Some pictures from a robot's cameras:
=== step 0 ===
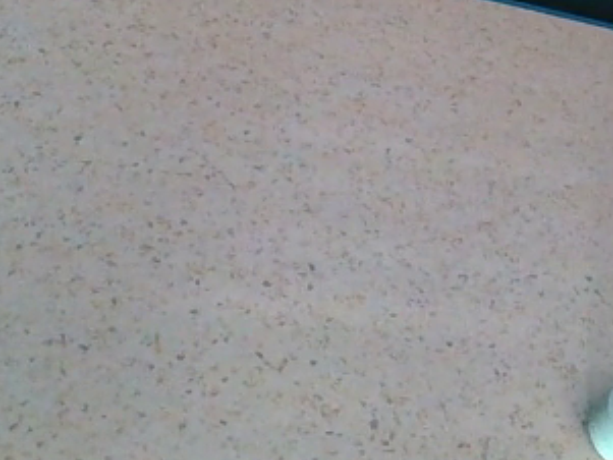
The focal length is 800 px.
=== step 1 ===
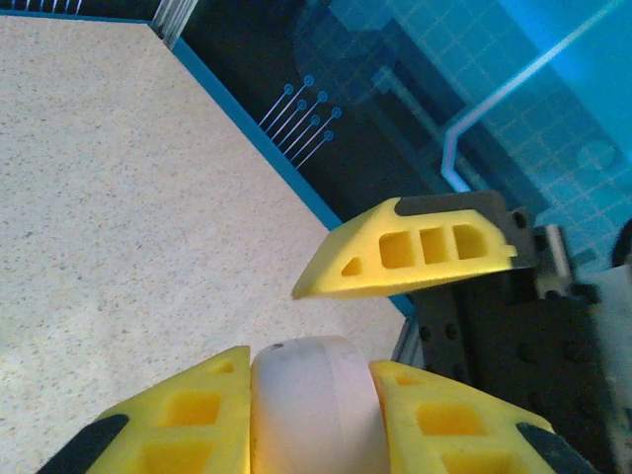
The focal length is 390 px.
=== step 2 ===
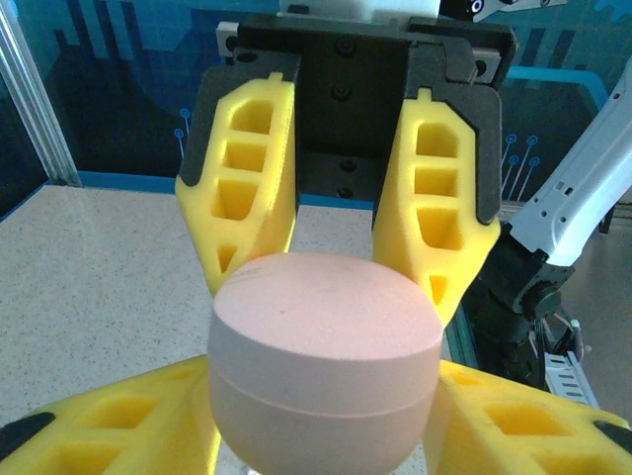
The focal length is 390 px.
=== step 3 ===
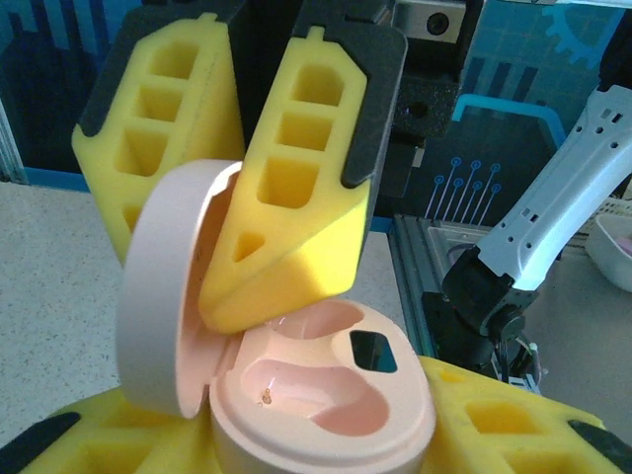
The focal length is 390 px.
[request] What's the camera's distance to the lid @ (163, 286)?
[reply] roughly 5 cm
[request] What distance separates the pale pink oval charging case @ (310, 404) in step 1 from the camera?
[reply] roughly 7 cm
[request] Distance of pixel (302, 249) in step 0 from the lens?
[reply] roughly 42 cm
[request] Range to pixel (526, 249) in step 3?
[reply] roughly 37 cm
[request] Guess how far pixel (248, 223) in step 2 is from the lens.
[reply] roughly 9 cm
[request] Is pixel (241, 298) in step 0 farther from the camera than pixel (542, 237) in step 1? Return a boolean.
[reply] true
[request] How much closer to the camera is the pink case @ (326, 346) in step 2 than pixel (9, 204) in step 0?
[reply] 33 cm
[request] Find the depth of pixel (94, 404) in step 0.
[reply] roughly 34 cm
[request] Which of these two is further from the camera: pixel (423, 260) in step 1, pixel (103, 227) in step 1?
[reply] pixel (103, 227) in step 1
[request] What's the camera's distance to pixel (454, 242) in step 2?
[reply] roughly 9 cm
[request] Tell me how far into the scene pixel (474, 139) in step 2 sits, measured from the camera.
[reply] roughly 10 cm
